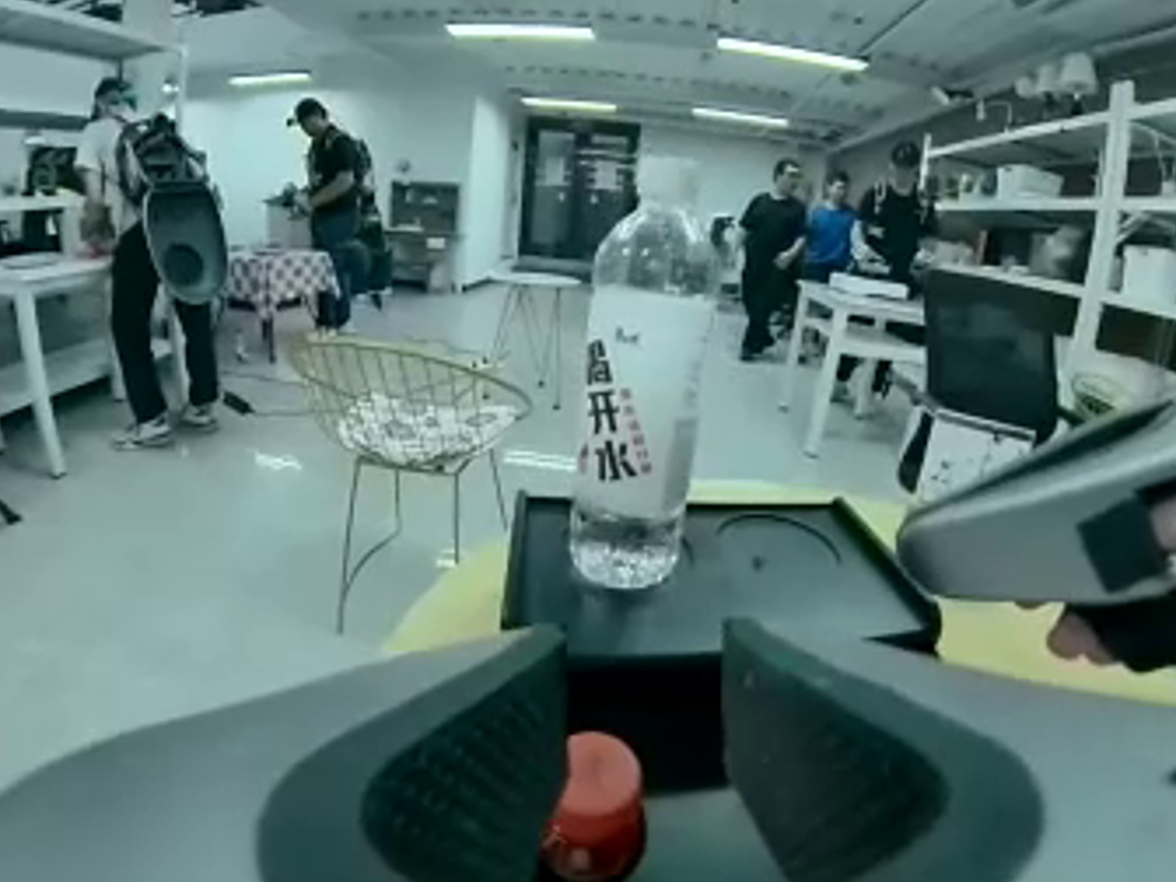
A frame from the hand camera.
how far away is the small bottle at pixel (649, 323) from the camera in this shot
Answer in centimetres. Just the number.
23.2

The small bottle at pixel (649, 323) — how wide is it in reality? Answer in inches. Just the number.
2.1

